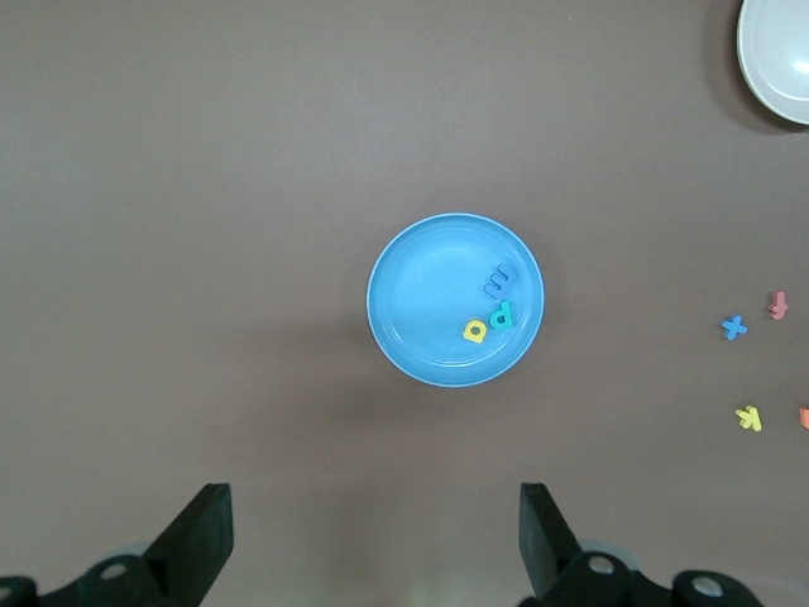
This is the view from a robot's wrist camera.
1. I'm wondering whether the blue plate is less wide than 50 centimeters.
A. No
B. Yes
B
2. What is the distance between the camera and the blue plate?
A. 28.0 centimeters
B. 14.0 centimeters
C. 7.0 centimeters
D. 56.1 centimeters
D
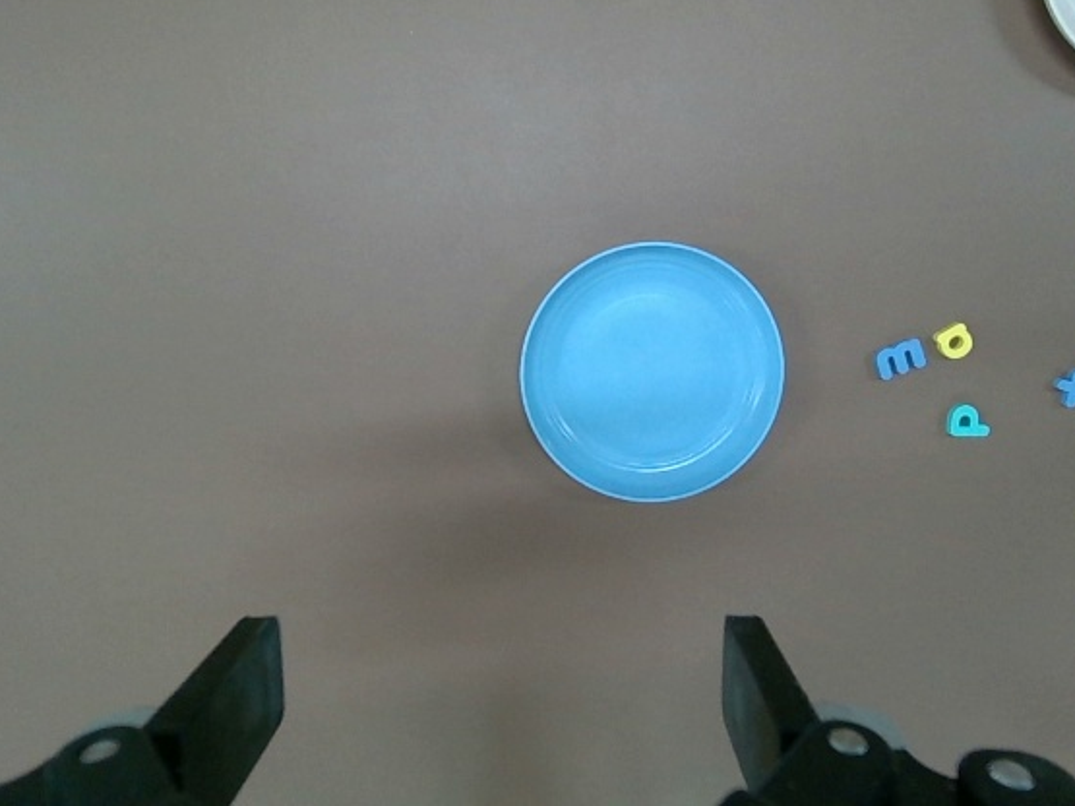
3. What is the distance between the camera and the blue plate?
A. 114.1 centimeters
B. 57.7 centimeters
B
